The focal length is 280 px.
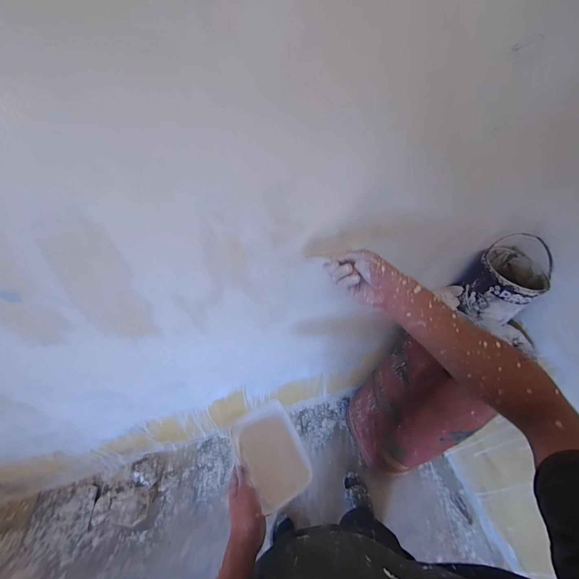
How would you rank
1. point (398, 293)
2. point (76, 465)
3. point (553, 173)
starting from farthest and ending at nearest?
point (76, 465) → point (553, 173) → point (398, 293)

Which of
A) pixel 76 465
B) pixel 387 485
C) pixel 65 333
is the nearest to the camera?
pixel 65 333

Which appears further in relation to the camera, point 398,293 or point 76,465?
point 76,465

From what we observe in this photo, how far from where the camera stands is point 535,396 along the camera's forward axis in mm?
323

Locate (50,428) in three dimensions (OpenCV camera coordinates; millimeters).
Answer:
(-672, 390, 803)

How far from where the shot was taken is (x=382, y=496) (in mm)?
1220

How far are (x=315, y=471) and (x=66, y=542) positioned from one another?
3.216 ft

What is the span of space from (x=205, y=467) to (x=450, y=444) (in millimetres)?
1019

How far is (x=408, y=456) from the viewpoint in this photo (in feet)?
3.496

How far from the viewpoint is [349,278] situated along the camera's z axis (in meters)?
0.402

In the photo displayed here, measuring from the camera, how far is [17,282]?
493mm

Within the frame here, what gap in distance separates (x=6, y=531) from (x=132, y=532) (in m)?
0.454

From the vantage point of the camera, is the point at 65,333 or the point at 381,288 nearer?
the point at 381,288

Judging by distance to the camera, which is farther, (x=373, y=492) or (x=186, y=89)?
(x=373, y=492)

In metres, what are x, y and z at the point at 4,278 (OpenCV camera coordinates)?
(-0.481, -0.019, 0.481)

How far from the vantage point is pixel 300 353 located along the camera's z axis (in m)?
1.006

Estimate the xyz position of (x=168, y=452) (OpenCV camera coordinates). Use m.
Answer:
(-0.547, 0.738, 1.278)

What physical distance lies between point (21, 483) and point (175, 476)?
0.530 meters

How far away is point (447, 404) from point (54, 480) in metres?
1.502

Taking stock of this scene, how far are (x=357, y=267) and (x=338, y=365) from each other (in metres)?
0.831

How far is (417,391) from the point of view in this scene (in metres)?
0.892

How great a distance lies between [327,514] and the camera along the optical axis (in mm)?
1160

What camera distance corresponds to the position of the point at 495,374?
343 millimetres
